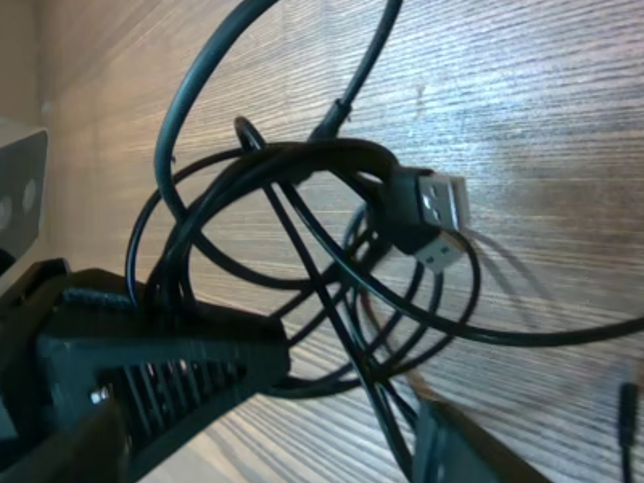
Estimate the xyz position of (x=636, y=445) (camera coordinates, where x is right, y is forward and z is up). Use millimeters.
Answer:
(112, 196, -73)

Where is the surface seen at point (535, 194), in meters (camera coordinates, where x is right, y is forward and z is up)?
(0.084, 0.215, 0.019)

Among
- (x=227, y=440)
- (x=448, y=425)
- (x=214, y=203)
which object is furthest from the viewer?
(x=227, y=440)

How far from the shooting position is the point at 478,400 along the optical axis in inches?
9.54

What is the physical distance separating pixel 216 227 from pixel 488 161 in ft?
0.756

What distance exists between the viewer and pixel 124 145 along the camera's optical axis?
0.529m

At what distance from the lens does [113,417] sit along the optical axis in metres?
0.086

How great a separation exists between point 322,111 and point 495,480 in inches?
10.14

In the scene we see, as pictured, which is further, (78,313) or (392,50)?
(392,50)

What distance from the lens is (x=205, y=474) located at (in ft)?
1.481

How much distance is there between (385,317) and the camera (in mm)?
280

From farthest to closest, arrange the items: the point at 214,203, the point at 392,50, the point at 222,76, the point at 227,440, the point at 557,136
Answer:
the point at 227,440 > the point at 222,76 > the point at 392,50 > the point at 557,136 > the point at 214,203

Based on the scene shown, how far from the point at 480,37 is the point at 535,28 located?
2.4cm

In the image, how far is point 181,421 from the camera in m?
0.168

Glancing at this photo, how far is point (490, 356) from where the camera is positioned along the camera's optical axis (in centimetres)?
23.6

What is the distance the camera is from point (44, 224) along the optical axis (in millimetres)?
802

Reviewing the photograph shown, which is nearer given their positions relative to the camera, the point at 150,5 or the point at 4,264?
the point at 4,264

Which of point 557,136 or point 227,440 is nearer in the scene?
point 557,136

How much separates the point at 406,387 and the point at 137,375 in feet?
0.504

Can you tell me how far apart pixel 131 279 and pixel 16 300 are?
0.130ft

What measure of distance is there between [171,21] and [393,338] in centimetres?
32.9

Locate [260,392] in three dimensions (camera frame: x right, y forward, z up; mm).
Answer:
(-21, 177, -51)

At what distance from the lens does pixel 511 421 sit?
0.231m
